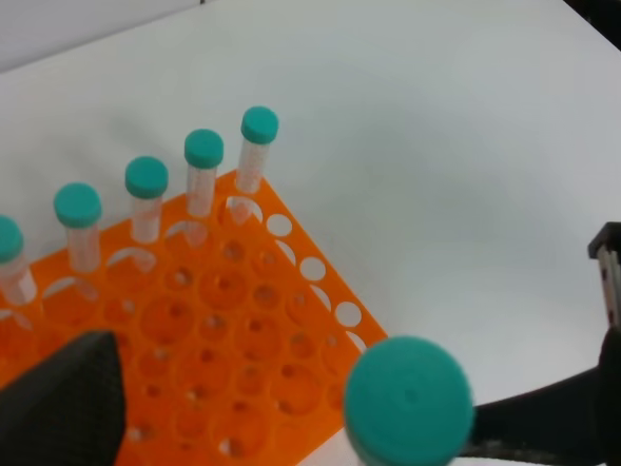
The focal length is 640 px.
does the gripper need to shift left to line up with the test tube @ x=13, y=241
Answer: yes
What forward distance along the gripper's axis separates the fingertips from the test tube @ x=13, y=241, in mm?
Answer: 130 millimetres
